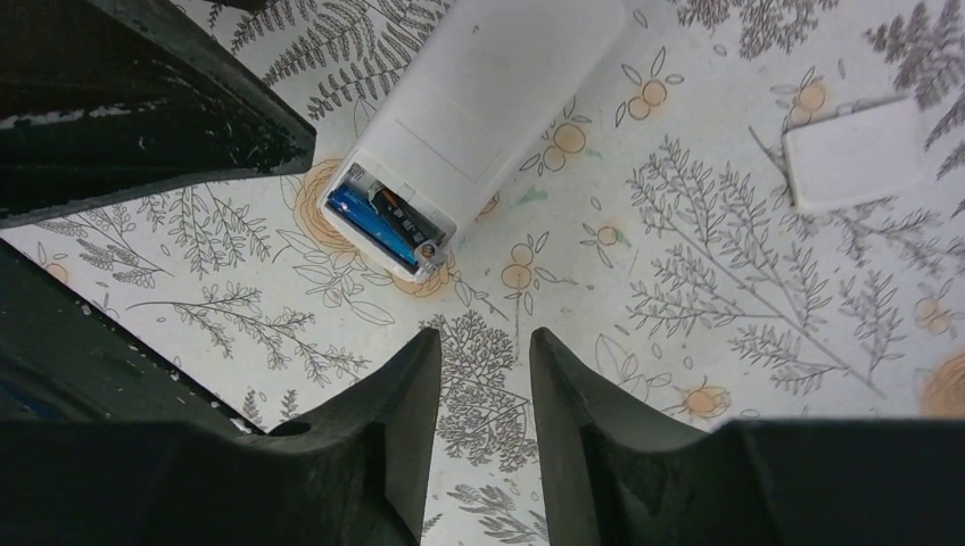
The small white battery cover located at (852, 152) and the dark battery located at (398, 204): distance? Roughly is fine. about 18 cm
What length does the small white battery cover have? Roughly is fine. about 5 cm
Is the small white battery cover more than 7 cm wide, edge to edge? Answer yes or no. no
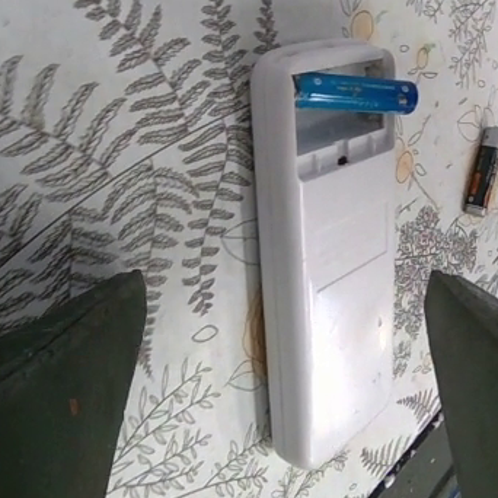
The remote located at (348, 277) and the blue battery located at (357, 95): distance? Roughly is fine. about 6 cm
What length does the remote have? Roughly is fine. about 13 cm
